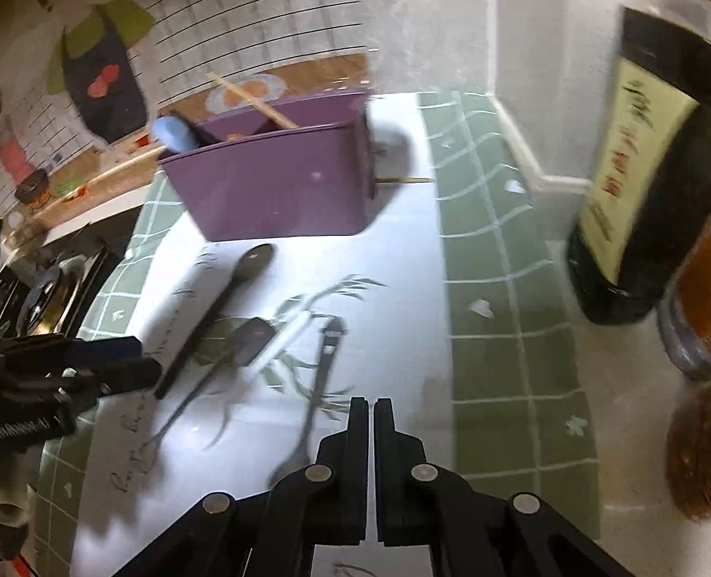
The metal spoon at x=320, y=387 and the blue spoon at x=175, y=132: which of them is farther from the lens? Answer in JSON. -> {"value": "blue spoon"}
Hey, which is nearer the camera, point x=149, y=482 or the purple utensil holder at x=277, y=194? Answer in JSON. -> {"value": "point x=149, y=482"}
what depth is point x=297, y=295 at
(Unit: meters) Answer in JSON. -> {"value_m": 0.257}
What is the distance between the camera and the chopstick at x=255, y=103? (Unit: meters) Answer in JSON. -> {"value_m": 0.263}
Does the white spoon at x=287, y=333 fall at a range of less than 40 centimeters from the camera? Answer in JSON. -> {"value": true}
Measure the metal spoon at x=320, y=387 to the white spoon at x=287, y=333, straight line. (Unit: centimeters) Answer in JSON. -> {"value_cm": 5.1}
